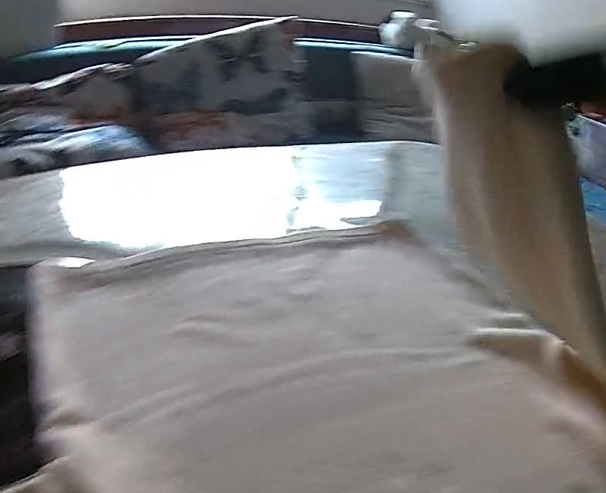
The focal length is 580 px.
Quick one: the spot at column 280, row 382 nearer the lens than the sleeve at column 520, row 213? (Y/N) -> N
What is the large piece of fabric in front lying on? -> A shiny, light-coloured table
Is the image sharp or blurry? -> Blurry
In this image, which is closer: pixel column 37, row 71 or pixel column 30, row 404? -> Pretty sure it's pixel column 30, row 404.
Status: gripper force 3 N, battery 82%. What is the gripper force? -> The gripper force is 3 N.
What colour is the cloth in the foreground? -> Beige
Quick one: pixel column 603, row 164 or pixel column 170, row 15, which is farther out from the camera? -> Pixel column 170, row 15 is further away.
